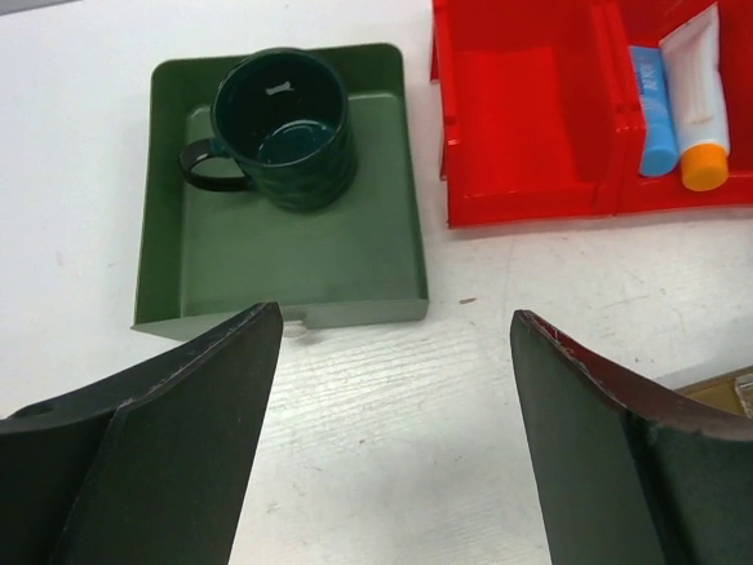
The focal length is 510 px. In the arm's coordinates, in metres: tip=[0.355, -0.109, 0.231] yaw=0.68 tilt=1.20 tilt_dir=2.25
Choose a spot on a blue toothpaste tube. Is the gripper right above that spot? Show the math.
Blue toothpaste tube: pixel (654, 110)
Spot straight below the gripper: (402, 382)
Gap right in the image ≈ 0.176 m
Gap up in the image ≈ 0.186 m
Image right, in the arm's axes = (cos(yaw), sin(yaw)) = (cos(0.68), sin(0.68)) = (0.778, 0.629)
Image up, in the arm's axes = (-sin(yaw), cos(yaw)) = (-0.629, 0.778)
Move = gap right × image right + gap up × image up = 0.176 × (0.778, 0.629) + 0.186 × (-0.629, 0.778) = (0.020, 0.255) m
New position = tip + move = (0.355, -0.109) + (0.020, 0.255) = (0.375, 0.146) m
Length of the move = √(0.020² + 0.255²) = 0.256 m
Lined up (within 0.02 m)? 0.256 ≥ 0.02, so no
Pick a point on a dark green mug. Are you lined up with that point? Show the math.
Dark green mug: pixel (283, 126)
Spot straight below the gripper: (402, 382)
Gap right in the image ≈ -0.097 m
Gap up in the image ≈ 0.193 m
Image right, in the arm's axes = (cos(yaw), sin(yaw)) = (cos(0.68), sin(0.68)) = (0.778, 0.629)
Image up, in the arm's axes = (-sin(yaw), cos(yaw)) = (-0.629, 0.778)
Move = gap right × image right + gap up × image up = -0.097 × (0.778, 0.629) + 0.193 × (-0.629, 0.778) = (-0.197, 0.089) m
New position = tip + move = (0.355, -0.109) + (-0.197, 0.089) = (0.158, -0.020) m
Length of the move = √((-0.197)² + 0.089²) = 0.216 m
Lined up (within 0.02 m)? 0.216 ≥ 0.02, so no
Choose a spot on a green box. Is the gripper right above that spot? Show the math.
Green box: pixel (375, 177)
Spot straight below the gripper: (402, 382)
Gap right in the image ≈ -0.025 m
Gap up in the image ≈ 0.155 m
Image right, in the arm's axes = (cos(yaw), sin(yaw)) = (cos(0.68), sin(0.68)) = (0.778, 0.629)
Image up, in the arm's axes = (-sin(yaw), cos(yaw)) = (-0.629, 0.778)
Move = gap right × image right + gap up × image up = -0.025 × (0.778, 0.629) + 0.155 × (-0.629, 0.778) = (-0.117, 0.105) m
New position = tip + move = (0.355, -0.109) + (-0.117, 0.105) = (0.238, -0.004) m
Length of the move = √((-0.117)² + 0.105²) = 0.157 m
Lined up (within 0.02 m)? 0.157 ≥ 0.02, so no
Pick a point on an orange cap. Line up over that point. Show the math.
Orange cap: pixel (705, 168)
Spot straight below the gripper: (402, 382)
Gap right in the image ≈ 0.195 m
Gap up in the image ≈ 0.132 m
Image right, in the arm's axes = (cos(yaw), sin(yaw)) = (cos(0.68), sin(0.68)) = (0.778, 0.629)
Image up, in the arm's axes = (-sin(yaw), cos(yaw)) = (-0.629, 0.778)
Move = gap right × image right + gap up × image up = 0.195 × (0.778, 0.629) + 0.132 × (-0.629, 0.778) = (0.069, 0.225) m
New position = tip + move = (0.355, -0.109) + (0.069, 0.225) = (0.424, 0.116) m
Length of the move = √(0.069² + 0.225²) = 0.235 m
Lined up already (within 0.02 m)? 0.235 ≥ 0.02, so no
